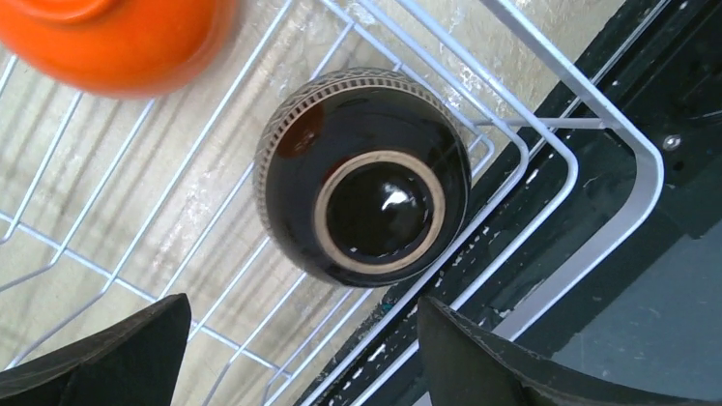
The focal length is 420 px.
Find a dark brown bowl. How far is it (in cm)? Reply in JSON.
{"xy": [363, 169], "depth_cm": 16.0}
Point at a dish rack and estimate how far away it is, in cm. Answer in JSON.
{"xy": [16, 266], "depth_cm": 26.8}
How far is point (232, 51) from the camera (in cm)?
22.4
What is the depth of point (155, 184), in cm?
25.1
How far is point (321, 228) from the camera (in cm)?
16.9
